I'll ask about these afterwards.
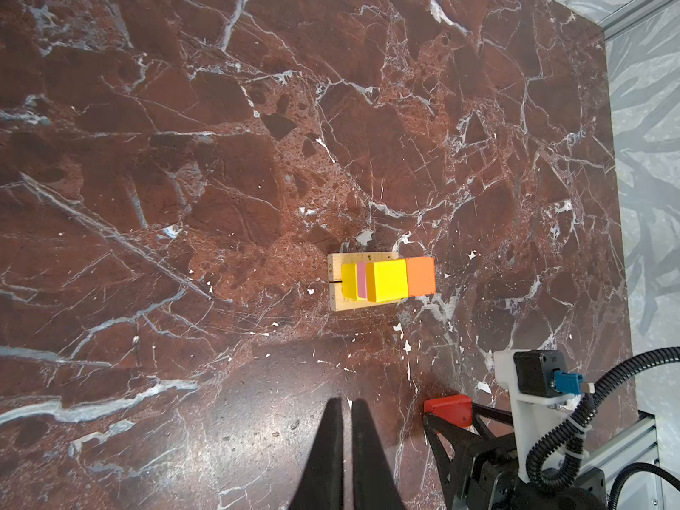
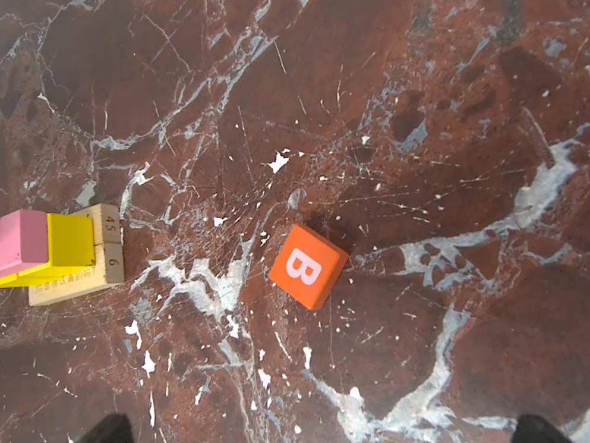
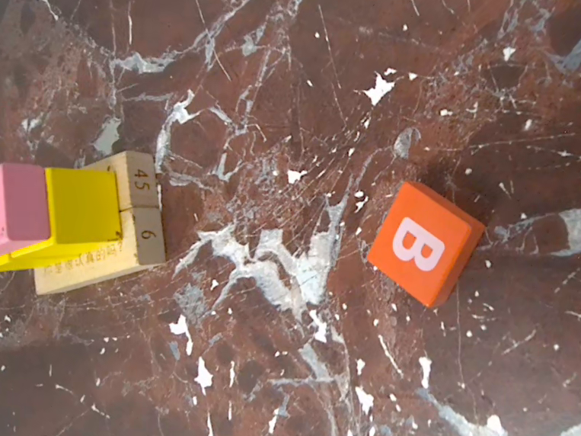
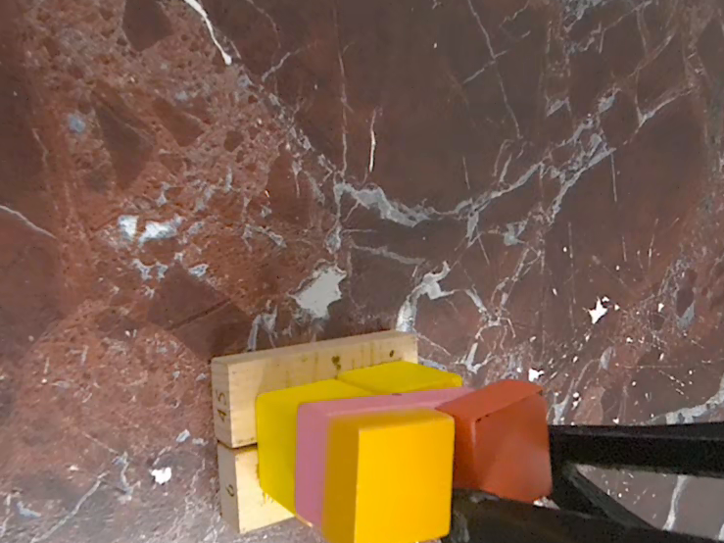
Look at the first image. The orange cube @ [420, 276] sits 23.6 cm from the camera.
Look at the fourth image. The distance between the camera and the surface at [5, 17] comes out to 17.1 cm.
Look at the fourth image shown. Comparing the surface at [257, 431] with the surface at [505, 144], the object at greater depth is the surface at [505, 144].
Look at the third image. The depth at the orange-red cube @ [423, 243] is 16.8 cm.
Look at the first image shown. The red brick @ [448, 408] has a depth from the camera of 31.7 cm.
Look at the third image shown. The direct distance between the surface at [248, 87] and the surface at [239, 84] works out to 0.5 cm.
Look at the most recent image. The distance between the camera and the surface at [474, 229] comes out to 27.7 cm.
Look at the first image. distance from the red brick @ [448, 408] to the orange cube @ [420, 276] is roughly 17.4 cm
